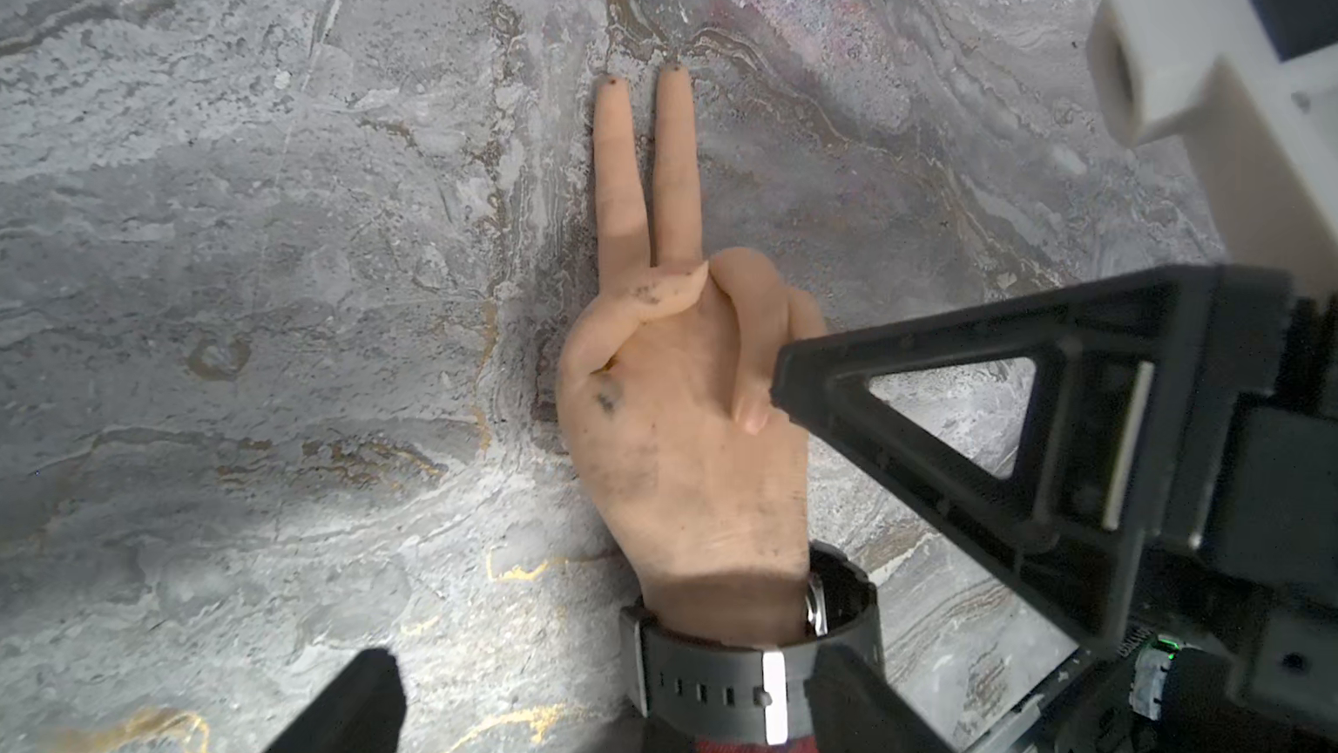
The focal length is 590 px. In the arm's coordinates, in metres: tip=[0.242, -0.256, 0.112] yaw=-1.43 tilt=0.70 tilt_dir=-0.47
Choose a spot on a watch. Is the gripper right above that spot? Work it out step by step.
Watch: pixel (723, 693)
Spot straight below the gripper: (471, 550)
Gap right in the image ~ 0.061 m
Gap up in the image ~ -0.034 m
Image right, in the arm's axes = (cos(yaw), sin(yaw)) = (cos(-1.43), sin(-1.43)) = (0.140, -0.990)
Image up, in the arm's axes = (-sin(yaw), cos(yaw)) = (0.990, 0.140)
Move = gap right * image right + gap up * image up = 0.061 * (0.140, -0.990) + (-0.034) * (0.990, 0.140) = (-0.025, -0.065) m
Target = tip + move = (0.242, -0.256) + (-0.025, -0.065) = (0.217, -0.321) m
Length of the move = sqrt((-0.025)**2 + (-0.065)**2) = 0.070 m
Lined up (within 0.02 m)? 0.070 >= 0.02, so no
